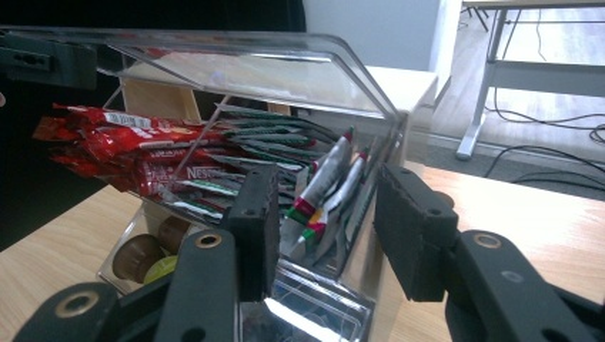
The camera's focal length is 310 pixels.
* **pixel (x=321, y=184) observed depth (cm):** 18.2
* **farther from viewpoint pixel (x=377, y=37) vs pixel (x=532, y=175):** pixel (x=377, y=37)
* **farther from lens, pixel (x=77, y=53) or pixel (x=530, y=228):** pixel (x=530, y=228)
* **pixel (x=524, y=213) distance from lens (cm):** 42.5
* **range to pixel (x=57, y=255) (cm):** 44.7
